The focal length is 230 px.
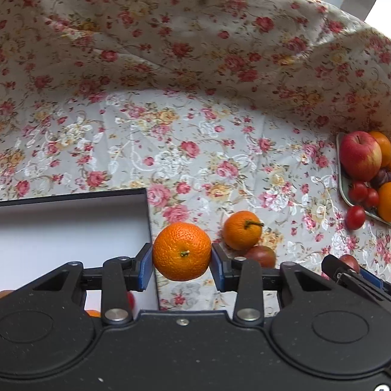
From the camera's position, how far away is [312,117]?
32.2 cm

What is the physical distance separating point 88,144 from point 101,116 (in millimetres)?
48

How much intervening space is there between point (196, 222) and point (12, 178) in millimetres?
260

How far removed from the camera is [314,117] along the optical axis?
321mm

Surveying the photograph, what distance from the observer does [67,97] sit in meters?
0.287

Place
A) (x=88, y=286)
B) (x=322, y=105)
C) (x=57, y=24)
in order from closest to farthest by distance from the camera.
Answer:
(x=88, y=286) → (x=57, y=24) → (x=322, y=105)

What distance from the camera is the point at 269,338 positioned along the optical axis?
0.050m

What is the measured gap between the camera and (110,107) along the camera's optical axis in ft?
0.956

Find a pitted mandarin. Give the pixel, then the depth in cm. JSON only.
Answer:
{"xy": [182, 246], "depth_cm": 12.8}

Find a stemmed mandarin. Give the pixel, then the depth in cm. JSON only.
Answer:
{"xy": [242, 230], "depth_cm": 22.3}

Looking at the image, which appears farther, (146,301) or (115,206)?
(115,206)

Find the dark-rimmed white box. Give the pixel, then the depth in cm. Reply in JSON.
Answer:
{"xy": [31, 234], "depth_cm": 21.0}

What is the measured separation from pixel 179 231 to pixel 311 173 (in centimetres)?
24.8

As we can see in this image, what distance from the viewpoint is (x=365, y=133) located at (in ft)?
0.866

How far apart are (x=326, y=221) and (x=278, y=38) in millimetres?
258

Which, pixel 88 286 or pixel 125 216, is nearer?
pixel 88 286

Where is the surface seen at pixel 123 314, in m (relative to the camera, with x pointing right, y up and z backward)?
(-0.021, -0.036, -0.059)

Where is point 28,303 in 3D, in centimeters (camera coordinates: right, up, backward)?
(-5.4, -3.6, -5.2)

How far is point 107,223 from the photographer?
9.06 inches

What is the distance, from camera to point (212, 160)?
28.0cm
